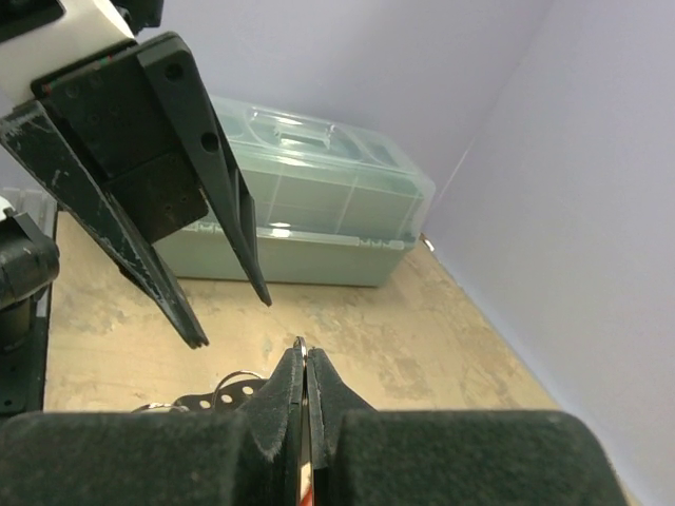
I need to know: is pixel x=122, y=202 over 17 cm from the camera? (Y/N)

Y.

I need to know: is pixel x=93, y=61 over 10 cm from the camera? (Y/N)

Y.

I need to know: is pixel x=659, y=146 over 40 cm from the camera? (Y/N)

Y.

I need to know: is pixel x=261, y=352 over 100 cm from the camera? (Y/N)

N.

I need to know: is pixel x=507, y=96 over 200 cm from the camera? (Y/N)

N.

